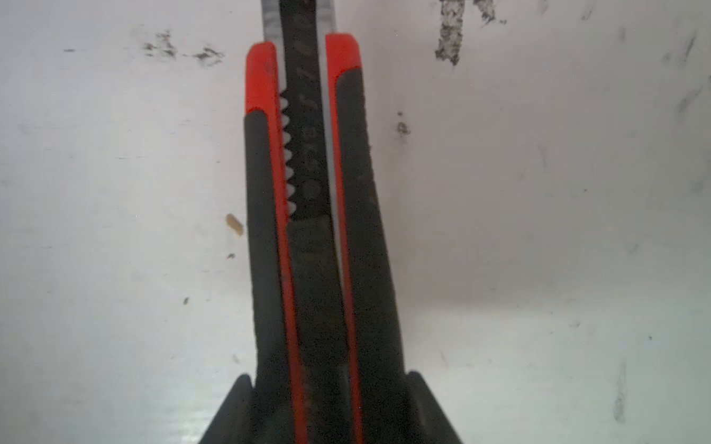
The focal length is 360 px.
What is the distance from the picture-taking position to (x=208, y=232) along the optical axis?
0.463ft

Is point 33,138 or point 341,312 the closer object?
point 341,312

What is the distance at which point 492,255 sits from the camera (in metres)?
0.148

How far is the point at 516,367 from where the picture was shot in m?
0.151

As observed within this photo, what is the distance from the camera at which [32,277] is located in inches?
5.44

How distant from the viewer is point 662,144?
0.489 feet

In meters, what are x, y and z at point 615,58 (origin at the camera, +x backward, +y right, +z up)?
(-0.146, 0.104, 0.062)

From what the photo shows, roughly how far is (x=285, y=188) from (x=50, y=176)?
0.395 feet

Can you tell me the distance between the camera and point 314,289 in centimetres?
8.3

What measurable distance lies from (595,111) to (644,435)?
12.0 centimetres

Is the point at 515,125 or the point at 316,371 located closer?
the point at 316,371

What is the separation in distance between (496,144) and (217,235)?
0.117 metres

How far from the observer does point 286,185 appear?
85 mm

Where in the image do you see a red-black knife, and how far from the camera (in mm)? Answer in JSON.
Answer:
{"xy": [306, 139], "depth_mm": 85}

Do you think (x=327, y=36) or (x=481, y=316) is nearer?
(x=327, y=36)

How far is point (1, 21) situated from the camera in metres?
0.131

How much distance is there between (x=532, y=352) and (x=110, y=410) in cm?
17.0

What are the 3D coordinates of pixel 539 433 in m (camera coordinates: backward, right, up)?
(-0.153, 0.071, -0.077)
